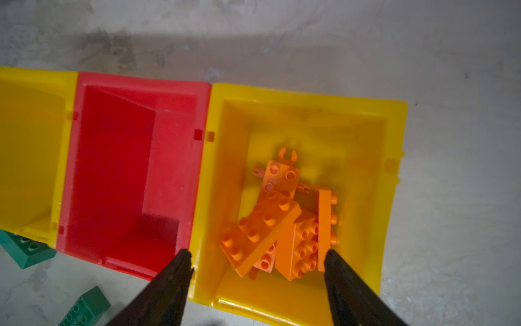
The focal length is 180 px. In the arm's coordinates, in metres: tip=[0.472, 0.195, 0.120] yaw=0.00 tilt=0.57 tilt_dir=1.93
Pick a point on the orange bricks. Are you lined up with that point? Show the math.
Orange bricks: at (270, 225)
Where the gripper would land: (271, 229)
Gap right in the image ≈ -0.001 m
Gap up in the image ≈ 0.003 m
Image right, in the arm's axes = (cos(yaw), sin(yaw)) = (cos(0.00), sin(0.00)) = (1.000, 0.000)
Image up, in the arm's axes = (-sin(yaw), cos(yaw)) = (0.000, 1.000)
Move = gap right · image right + gap up · image up = -0.001 · (1.000, 0.000) + 0.003 · (0.000, 1.000) = (-0.001, 0.003) m
New position = tip + move = (0.472, 0.195) + (-0.001, 0.003) = (0.471, 0.198) m
Distance to move = √((-0.001)² + 0.003²) = 0.003 m
Lined up (within 0.02 m)? 0.003 < 0.02, so yes
